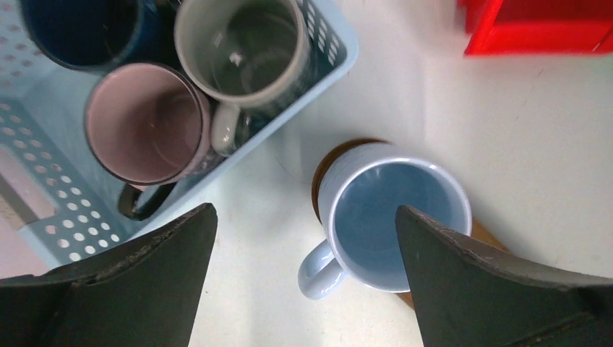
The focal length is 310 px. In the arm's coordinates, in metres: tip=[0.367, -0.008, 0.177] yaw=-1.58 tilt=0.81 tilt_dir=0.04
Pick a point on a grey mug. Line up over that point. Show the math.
Grey mug: pixel (241, 43)
Spot straight below the gripper: (315, 186)
Gap right in the picture ≈ -0.069 m
Gap up in the picture ≈ 0.134 m
Picture right, in the arm's axes = (cos(yaw), sin(yaw)) = (cos(-1.58), sin(-1.58)) = (-0.009, -1.000)
Picture up, in the arm's axes = (-sin(yaw), cos(yaw)) = (1.000, -0.009)
Move = gap right × picture right + gap up × picture up = -0.069 × (-0.009, -1.000) + 0.134 × (1.000, -0.009) = (0.135, 0.068) m
Target = tip + move = (0.367, -0.008) + (0.135, 0.068) = (0.502, 0.060) m
Length of the move = √(0.135² + 0.068²) = 0.151 m
Lined up before moving (within 0.02 m)? 0.151 ≥ 0.02, so no
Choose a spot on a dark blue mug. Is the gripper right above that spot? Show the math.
Dark blue mug: pixel (79, 30)
Spot straight below the gripper: (315, 186)
Gap right in the picture ≈ -0.200 m
Gap up in the picture ≈ 0.137 m
Picture right, in the arm's axes = (cos(yaw), sin(yaw)) = (cos(-1.58), sin(-1.58)) = (-0.009, -1.000)
Picture up, in the arm's axes = (-sin(yaw), cos(yaw)) = (1.000, -0.009)
Move = gap right × picture right + gap up × picture up = -0.200 × (-0.009, -1.000) + 0.137 × (1.000, -0.009) = (0.139, 0.199) m
Target = tip + move = (0.367, -0.008) + (0.139, 0.199) = (0.506, 0.191) m
Length of the move = √(0.139² + 0.199²) = 0.243 m
Lined up (within 0.02 m)? 0.243 ≥ 0.02, so no
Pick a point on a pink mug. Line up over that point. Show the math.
Pink mug: pixel (144, 123)
Spot straight below the gripper: (315, 186)
Gap right in the picture ≈ -0.157 m
Gap up in the picture ≈ 0.059 m
Picture right, in the arm's axes = (cos(yaw), sin(yaw)) = (cos(-1.58), sin(-1.58)) = (-0.009, -1.000)
Picture up, in the arm's axes = (-sin(yaw), cos(yaw)) = (1.000, -0.009)
Move = gap right × picture right + gap up × picture up = -0.157 × (-0.009, -1.000) + 0.059 × (1.000, -0.009) = (0.060, 0.156) m
Target = tip + move = (0.367, -0.008) + (0.060, 0.156) = (0.427, 0.148) m
Length of the move = √(0.060² + 0.156²) = 0.167 m
Lined up before moving (within 0.02 m)? 0.167 ≥ 0.02, so no
